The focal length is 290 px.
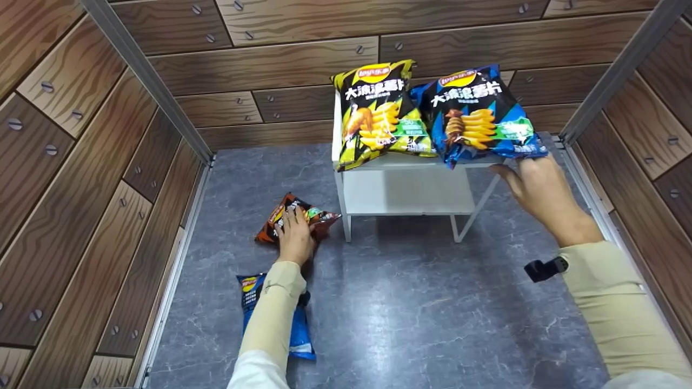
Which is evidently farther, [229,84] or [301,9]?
[229,84]

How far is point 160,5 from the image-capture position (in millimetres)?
638

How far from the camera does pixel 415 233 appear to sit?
0.785 meters

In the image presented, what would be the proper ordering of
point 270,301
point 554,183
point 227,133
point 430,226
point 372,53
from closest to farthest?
point 554,183 < point 270,301 < point 372,53 < point 430,226 < point 227,133

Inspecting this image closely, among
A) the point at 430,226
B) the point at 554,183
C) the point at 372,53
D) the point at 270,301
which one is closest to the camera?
the point at 554,183

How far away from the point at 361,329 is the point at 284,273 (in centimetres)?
25.4

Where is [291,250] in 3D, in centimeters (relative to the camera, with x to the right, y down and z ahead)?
(-9.3, 13.4, 63.1)

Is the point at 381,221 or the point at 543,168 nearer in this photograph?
the point at 543,168

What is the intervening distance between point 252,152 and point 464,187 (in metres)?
0.681

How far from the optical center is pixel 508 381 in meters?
0.594

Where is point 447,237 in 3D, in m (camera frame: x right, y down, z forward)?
(0.295, 0.129, 0.769)

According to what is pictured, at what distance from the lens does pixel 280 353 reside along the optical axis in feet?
1.511

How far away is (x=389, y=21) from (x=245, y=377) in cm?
72.7

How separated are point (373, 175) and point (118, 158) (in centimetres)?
59.8

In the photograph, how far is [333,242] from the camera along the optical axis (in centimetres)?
79.0

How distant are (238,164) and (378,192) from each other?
52.8cm

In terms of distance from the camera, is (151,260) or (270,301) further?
(151,260)

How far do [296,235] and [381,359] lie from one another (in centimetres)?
32.5

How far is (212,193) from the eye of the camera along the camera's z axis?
927mm

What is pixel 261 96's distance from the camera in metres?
0.836

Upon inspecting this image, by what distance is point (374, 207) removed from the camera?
65.7cm

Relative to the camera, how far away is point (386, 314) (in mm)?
685

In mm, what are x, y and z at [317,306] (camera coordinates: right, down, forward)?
(-41, 285, 711)
